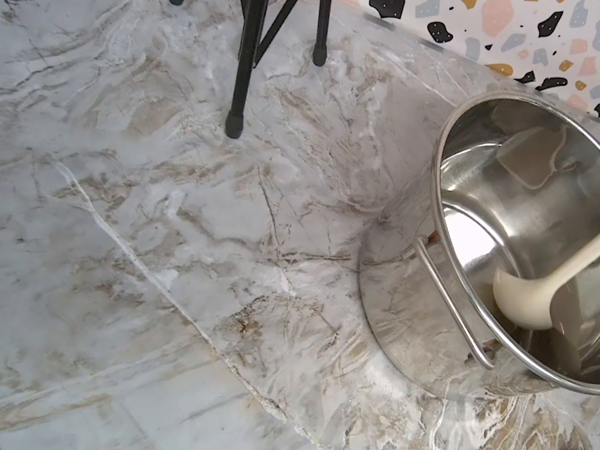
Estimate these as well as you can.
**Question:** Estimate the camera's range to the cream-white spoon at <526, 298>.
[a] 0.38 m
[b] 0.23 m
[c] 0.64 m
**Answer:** [a] 0.38 m

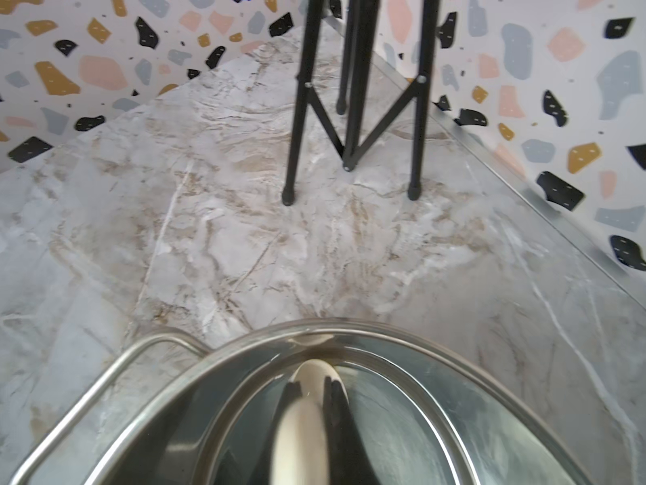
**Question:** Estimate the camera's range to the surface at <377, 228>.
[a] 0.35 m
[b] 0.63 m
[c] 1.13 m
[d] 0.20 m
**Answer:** [a] 0.35 m

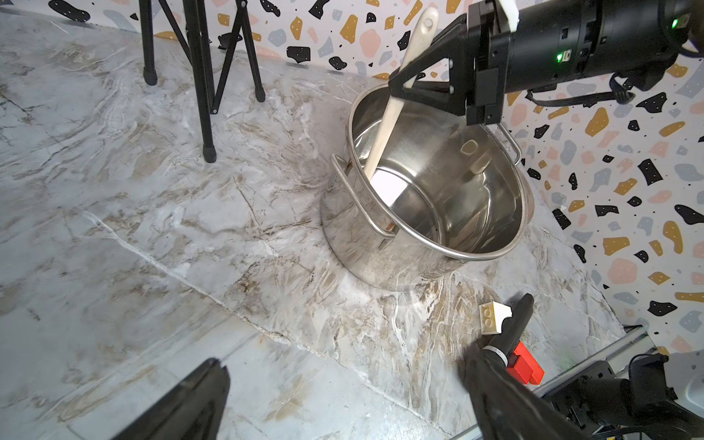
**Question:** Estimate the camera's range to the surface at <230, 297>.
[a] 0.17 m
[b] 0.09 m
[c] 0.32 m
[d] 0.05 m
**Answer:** [c] 0.32 m

